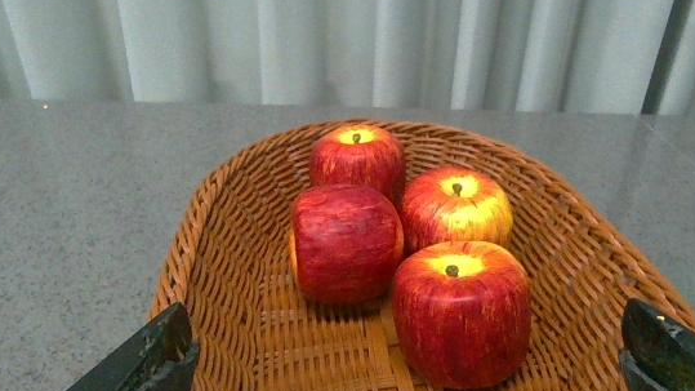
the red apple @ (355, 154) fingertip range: 24.4 centimeters.
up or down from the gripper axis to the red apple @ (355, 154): Down.
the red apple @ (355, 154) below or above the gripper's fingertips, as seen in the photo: Above.
